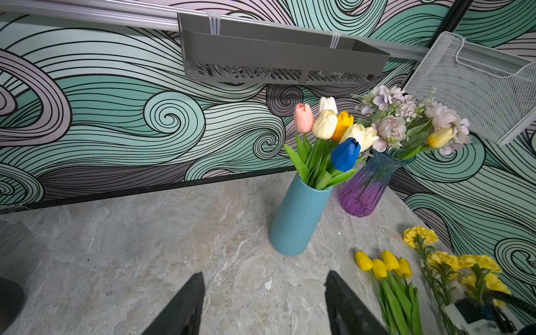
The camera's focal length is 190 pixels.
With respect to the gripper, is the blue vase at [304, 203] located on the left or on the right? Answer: Right.
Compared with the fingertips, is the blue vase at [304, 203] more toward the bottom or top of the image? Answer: Top.
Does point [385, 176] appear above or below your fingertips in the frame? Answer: Above.
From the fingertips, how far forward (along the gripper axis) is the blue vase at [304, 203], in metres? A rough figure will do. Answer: ~0.22 metres.
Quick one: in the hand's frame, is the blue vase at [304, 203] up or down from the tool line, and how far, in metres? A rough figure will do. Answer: Down 0.12 metres.
